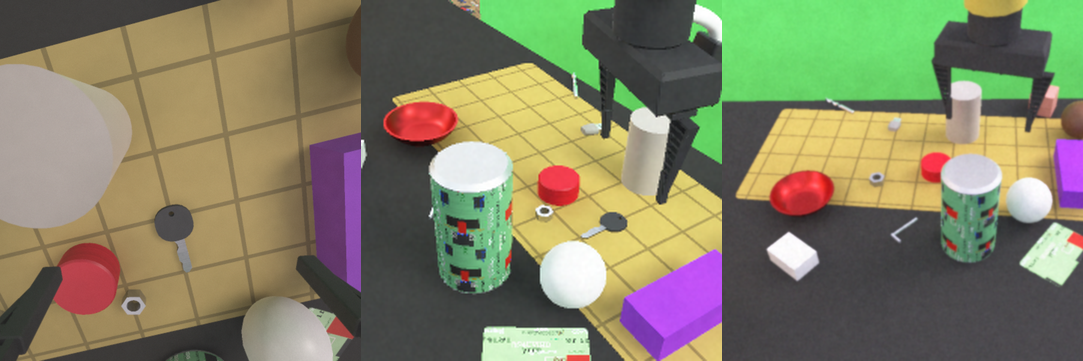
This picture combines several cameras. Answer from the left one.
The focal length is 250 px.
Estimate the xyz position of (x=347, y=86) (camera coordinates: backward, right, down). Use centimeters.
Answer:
(-16.2, 10.3, -5.9)

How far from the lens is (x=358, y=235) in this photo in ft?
0.519

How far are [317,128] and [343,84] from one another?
29 millimetres

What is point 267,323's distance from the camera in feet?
0.547

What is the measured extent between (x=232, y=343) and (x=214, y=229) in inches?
4.42

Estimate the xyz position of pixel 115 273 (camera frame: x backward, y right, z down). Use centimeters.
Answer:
(-16.6, -4.5, 6.4)

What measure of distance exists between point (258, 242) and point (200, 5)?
0.160 meters

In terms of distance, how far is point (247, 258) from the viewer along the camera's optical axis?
0.628 ft

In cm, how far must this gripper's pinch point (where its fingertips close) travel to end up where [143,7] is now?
14.0

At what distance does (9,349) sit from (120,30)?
0.499 ft

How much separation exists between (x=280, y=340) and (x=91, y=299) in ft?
0.406

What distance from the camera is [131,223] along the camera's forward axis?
0.566ft

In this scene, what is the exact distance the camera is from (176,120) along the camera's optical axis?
0.510 ft

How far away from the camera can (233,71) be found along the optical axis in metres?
0.151

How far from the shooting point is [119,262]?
18.0 cm

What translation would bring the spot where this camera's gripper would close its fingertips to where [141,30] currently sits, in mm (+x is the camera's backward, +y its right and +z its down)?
(-31, -22, -124)

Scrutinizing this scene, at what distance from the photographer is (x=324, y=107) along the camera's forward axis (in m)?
0.164

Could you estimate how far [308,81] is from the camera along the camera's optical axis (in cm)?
15.8

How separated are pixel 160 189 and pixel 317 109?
11.3 centimetres

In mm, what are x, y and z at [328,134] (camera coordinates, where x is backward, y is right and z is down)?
(-170, 97, -30)
